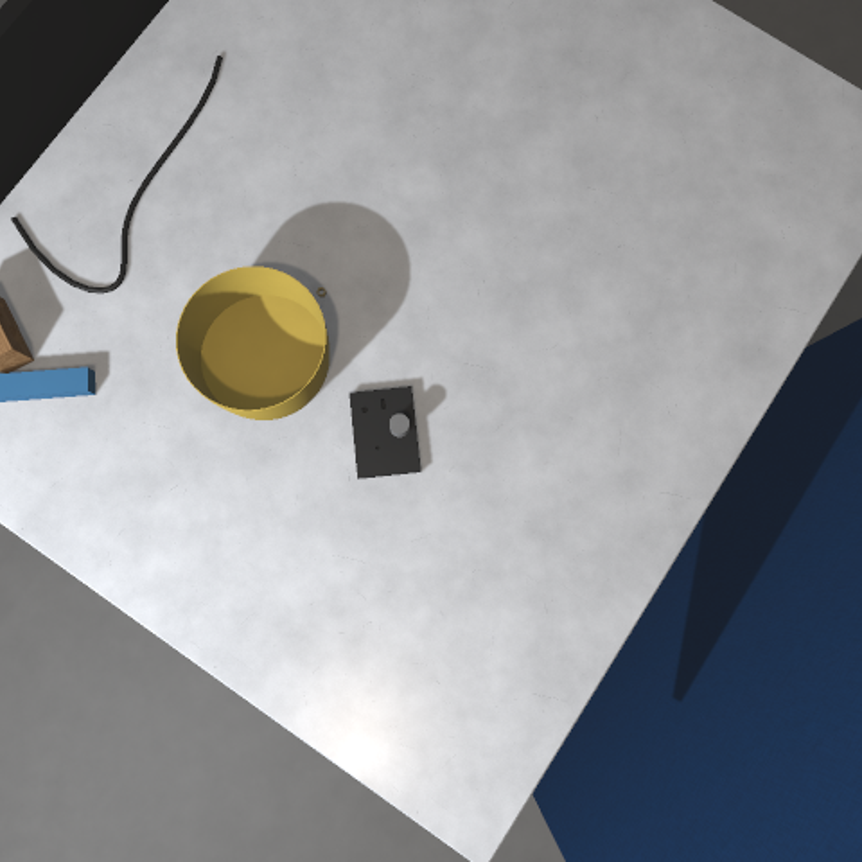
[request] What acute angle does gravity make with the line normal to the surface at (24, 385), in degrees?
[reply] 1
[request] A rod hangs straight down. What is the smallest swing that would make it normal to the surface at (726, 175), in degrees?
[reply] 0
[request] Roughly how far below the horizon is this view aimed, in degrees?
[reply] 81
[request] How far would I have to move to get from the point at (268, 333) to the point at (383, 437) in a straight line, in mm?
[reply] 174
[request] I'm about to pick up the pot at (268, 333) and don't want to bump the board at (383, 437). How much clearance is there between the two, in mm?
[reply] 30
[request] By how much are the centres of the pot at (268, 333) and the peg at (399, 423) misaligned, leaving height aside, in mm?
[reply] 169
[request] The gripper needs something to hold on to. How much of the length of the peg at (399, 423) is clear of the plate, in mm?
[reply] 24
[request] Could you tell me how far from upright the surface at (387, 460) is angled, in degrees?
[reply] 89
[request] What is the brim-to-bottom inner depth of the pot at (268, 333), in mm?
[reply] 73
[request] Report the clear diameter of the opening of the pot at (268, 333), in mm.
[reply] 148
